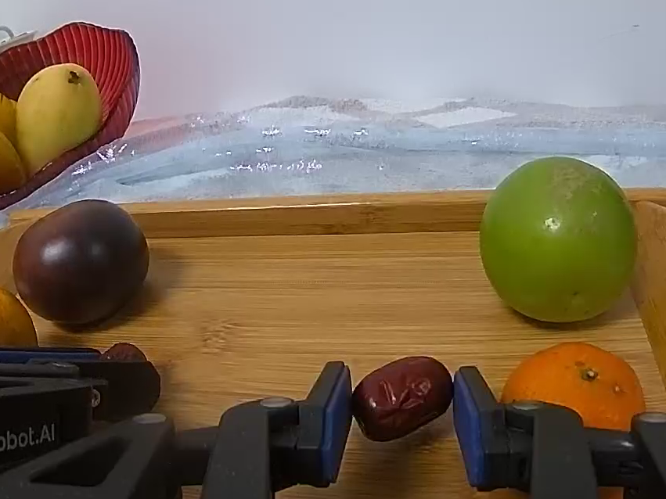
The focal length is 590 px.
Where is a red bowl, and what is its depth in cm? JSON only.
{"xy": [106, 52], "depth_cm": 46.4}
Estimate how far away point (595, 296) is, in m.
0.190
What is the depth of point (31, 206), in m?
0.366
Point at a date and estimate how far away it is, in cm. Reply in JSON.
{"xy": [401, 394], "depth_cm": 13.7}
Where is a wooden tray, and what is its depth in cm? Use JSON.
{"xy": [258, 292], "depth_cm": 24.3}
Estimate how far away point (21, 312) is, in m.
0.186
